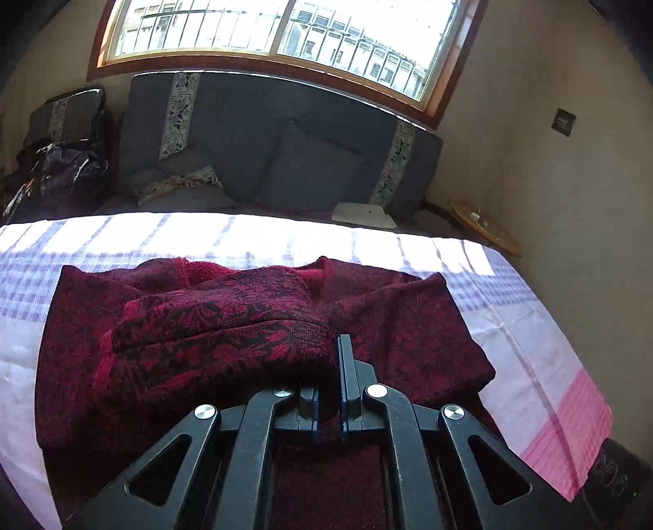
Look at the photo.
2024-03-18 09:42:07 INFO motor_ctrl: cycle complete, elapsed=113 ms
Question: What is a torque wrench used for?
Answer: It is used to tighten a bolt or nut to a set amount of torque.

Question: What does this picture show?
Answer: A robot gripper reaches toward a dark red patterned cloth item lying on a checked table covering, with a dark grey sofa and a window behind it.

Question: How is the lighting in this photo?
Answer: Bright daylight comes through the window, washing out the view outside and leaving the sofa fairly dark.

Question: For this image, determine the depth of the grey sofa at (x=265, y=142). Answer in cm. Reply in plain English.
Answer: Depth: 92.7 centimeters.

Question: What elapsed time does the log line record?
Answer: 113 ms

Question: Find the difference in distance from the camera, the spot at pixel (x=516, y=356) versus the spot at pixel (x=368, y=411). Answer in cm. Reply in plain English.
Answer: Approximately 25.1 centimeters.

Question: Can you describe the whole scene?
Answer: A dark two-fingered gripper is over a crumpled dark red patterned fabric item on a surface covered with a white, blue and pink checked cloth. Behind it is a dark grey sofa with patterned bands and cushions, beneath a wood-framed window with railings outside. A small round wooden table stands by the plain wall on the right.

